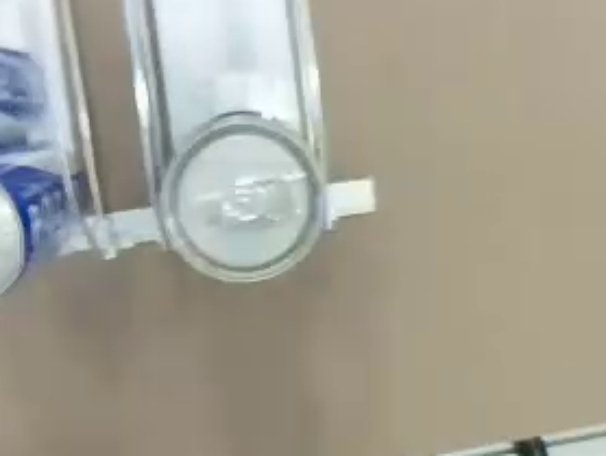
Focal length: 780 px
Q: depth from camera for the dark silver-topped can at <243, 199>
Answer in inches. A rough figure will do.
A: Approximately 10 inches.
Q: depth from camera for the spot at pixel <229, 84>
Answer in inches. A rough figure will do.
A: Approximately 16 inches.
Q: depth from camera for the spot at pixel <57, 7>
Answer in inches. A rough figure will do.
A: Approximately 15 inches.
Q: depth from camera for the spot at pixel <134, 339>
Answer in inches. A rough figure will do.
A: Approximately 16 inches.
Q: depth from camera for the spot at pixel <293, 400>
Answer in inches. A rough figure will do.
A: Approximately 17 inches.
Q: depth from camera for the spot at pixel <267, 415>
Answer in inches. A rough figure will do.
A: Approximately 17 inches.
